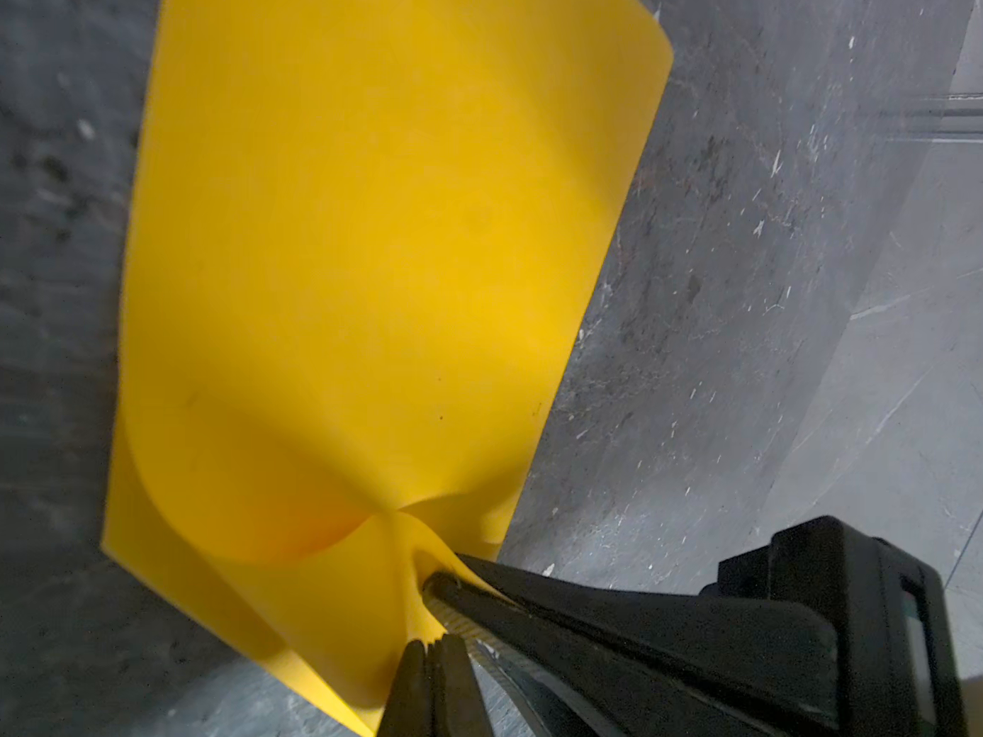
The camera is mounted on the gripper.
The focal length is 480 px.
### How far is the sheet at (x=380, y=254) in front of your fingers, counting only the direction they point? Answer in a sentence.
The forward offset of the sheet at (x=380, y=254) from the gripper's fingertips along the gripper's pointing direction is 0.7 inches.

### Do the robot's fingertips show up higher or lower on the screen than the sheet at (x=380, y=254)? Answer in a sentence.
The robot's fingertips are lower in the shot.

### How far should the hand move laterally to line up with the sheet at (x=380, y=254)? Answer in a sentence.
The off-center distance of the sheet at (x=380, y=254) from the gripper centerline is 0.3 inches left.

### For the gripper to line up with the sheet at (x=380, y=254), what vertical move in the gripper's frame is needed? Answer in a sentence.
The up/down offset of the sheet at (x=380, y=254) from the tool axis, in the tool frame, is 2.9 inches up.

